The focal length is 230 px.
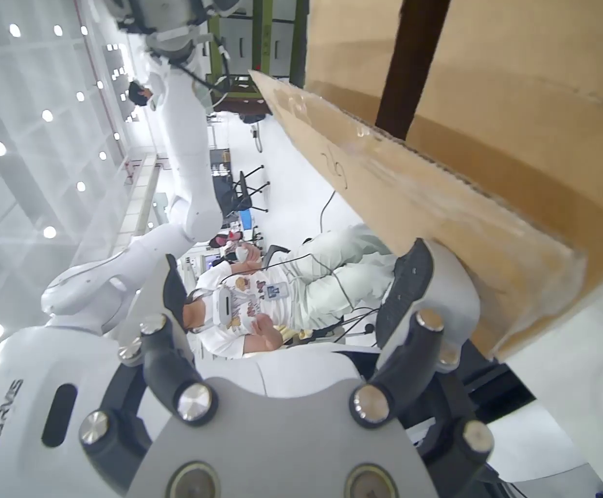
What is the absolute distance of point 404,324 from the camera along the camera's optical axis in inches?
2.99

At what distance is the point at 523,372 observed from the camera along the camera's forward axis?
0.255m

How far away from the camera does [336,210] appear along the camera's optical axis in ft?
5.916

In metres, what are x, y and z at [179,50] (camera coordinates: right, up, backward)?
(-0.160, 0.260, -0.276)

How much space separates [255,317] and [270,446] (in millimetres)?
952

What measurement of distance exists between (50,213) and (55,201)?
0.213m

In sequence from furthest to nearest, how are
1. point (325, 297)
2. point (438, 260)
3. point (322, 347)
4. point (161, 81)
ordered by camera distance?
point (325, 297)
point (322, 347)
point (161, 81)
point (438, 260)

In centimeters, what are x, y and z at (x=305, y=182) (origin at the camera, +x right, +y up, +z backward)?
(1.2, 63.3, -223.2)

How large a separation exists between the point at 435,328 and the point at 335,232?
91.2cm

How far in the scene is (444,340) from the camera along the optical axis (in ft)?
0.253

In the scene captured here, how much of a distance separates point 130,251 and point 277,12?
180.6 cm

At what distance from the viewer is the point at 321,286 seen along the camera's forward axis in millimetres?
939

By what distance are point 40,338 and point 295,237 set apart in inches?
96.17

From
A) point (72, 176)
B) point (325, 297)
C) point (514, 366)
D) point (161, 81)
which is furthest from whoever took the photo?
point (72, 176)

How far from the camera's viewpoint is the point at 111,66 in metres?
4.303

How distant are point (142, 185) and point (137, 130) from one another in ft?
4.144

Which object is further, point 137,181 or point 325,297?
point 137,181

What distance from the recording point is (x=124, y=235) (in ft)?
15.590

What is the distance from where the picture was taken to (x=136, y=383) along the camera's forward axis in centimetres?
7.2

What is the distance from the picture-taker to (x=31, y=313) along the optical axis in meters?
2.941

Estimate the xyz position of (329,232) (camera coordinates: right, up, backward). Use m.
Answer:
(0.109, 0.065, -0.987)

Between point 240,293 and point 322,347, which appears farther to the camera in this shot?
point 240,293

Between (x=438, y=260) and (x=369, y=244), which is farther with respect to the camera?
(x=369, y=244)
